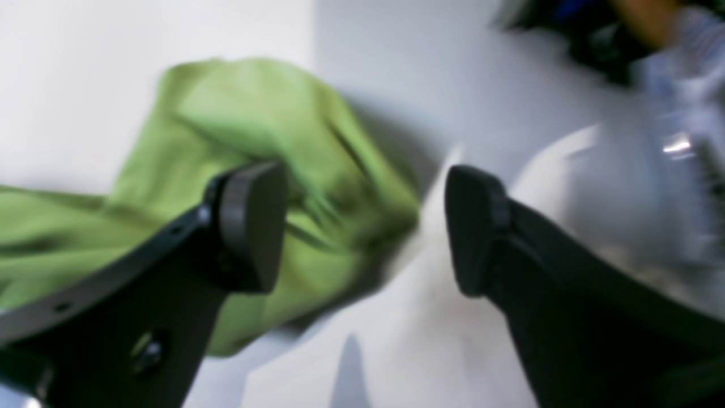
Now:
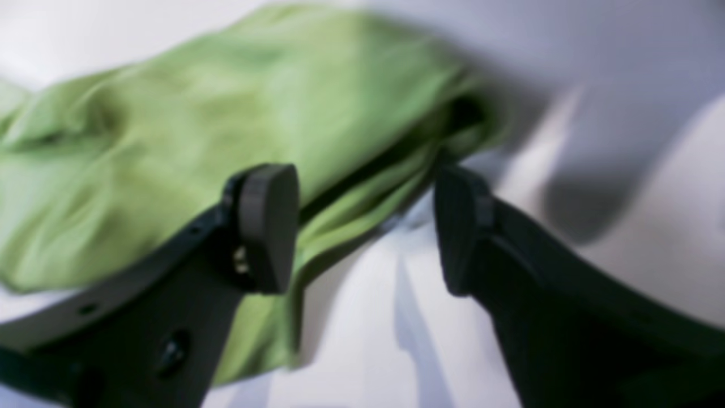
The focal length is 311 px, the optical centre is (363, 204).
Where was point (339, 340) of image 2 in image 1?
[309, 360]
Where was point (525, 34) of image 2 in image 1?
[426, 106]
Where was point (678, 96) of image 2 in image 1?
[519, 148]
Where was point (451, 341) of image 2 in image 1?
[407, 337]
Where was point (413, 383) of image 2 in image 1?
[380, 383]
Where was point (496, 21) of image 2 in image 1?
[406, 96]
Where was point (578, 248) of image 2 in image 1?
hidden
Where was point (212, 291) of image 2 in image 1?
on the gripper
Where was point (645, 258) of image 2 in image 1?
hidden
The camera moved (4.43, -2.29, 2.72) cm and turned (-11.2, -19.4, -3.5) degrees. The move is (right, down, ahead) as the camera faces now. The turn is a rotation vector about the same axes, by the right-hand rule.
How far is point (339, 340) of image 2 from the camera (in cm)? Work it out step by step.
In image 1: (309, 360)
Lens distortion: small
Without the rotation = (309, 360) rotated by (11.2, 19.4, 3.5) degrees = (409, 289)
Disparity in x = 409 - 339 = 70 px
Pixels from centre = 409 - 363 = 46 px
Depth = (focal length * move right - pixels from centre * move ahead) / disparity = (311 * 4.43 - 46 * 2.72) / 70 = (1377.73 - 125.12) / 70 = 1252.61 / 70 = 17.9 cm
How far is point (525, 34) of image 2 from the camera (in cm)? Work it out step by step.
In image 1: (426, 106)
Lens distortion: small
Without the rotation = (426, 106) rotated by (11.2, 19.4, 3.5) degrees = (572, 20)
Disparity in x = 572 - 525 = 47 px
Pixels from centre = 572 - 363 = 209 px
Depth = (focal length * move right - pixels from centre * move ahead) / disparity = (311 * 4.43 - 209 * 2.72) / 47 = (1377.73 - 568.48) / 47 = 809.25 / 47 = 17.2 cm
